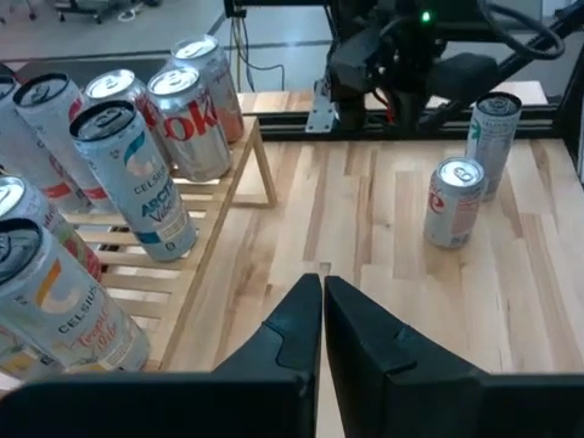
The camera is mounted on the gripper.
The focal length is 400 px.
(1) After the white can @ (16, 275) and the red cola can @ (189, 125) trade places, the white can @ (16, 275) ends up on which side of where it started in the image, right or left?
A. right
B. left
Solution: A
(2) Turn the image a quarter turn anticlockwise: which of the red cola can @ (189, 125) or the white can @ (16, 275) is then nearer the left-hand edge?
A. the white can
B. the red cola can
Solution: B
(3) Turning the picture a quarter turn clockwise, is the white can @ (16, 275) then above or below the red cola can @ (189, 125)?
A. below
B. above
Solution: B
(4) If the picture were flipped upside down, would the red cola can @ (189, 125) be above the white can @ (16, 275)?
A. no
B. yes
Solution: A
